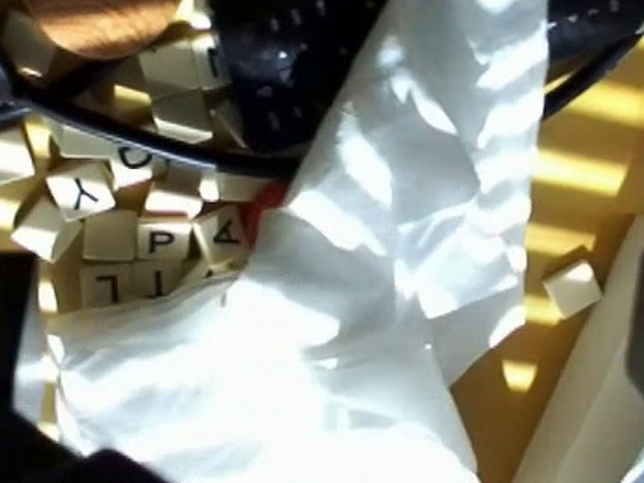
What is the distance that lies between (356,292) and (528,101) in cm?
9.2

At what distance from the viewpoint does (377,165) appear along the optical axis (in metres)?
0.34

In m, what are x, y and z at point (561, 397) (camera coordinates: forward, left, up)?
(0.473, -0.093, -0.062)

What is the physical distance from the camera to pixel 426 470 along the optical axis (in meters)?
0.37

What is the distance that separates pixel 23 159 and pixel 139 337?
0.239 feet

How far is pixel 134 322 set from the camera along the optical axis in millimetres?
380

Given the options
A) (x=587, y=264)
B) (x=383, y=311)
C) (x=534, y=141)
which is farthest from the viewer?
(x=587, y=264)

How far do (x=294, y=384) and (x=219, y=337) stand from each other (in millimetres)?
36

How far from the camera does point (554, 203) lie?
43.9 centimetres

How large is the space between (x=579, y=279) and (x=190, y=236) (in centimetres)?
15.6

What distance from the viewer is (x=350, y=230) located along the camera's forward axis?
1.150 feet

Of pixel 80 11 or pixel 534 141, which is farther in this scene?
pixel 534 141

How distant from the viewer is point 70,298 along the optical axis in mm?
393

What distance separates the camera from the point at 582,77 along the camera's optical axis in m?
0.41

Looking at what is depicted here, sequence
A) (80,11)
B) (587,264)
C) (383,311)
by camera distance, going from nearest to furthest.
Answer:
(80,11), (383,311), (587,264)

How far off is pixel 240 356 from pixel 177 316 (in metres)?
0.03

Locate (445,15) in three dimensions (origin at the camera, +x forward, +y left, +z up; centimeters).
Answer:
(35.7, -3.8, 7.2)

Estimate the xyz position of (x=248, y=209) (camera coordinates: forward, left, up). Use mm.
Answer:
(398, 27, 12)

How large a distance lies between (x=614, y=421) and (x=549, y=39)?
0.16m

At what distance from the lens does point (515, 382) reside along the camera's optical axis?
1.537 feet

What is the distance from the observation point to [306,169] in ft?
1.14

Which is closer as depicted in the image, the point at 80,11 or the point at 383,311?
the point at 80,11
